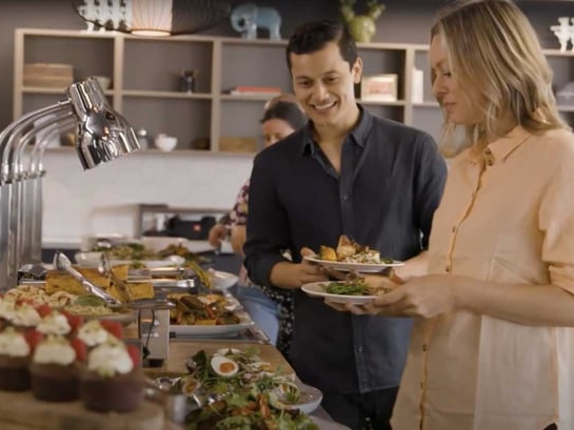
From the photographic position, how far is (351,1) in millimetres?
7525

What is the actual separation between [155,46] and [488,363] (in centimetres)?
573

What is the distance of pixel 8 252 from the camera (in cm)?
304

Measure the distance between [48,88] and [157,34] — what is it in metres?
3.47

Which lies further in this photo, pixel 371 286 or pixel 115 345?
pixel 371 286

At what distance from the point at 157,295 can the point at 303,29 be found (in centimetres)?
88

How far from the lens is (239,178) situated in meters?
7.78

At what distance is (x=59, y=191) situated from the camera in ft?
25.3

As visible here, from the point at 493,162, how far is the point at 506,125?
0.08 metres

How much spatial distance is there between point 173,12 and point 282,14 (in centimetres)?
403

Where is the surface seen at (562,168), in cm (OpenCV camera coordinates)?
(52, -9, 209)

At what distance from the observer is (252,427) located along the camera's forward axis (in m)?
1.90

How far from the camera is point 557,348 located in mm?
2195

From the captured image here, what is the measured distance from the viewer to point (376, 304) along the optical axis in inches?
92.2

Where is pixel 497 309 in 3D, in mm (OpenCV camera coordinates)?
(404, 182, 2137)

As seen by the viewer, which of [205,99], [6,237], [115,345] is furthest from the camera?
[205,99]

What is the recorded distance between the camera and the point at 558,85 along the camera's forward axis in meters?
7.81

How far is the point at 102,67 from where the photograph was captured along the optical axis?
7.59 meters

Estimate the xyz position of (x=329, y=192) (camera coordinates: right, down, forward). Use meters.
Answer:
(0.11, -0.06, 3.03)

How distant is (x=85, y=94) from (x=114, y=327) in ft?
4.46

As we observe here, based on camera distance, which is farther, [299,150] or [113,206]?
[113,206]

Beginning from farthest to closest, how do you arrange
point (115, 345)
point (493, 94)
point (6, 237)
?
point (6, 237), point (493, 94), point (115, 345)
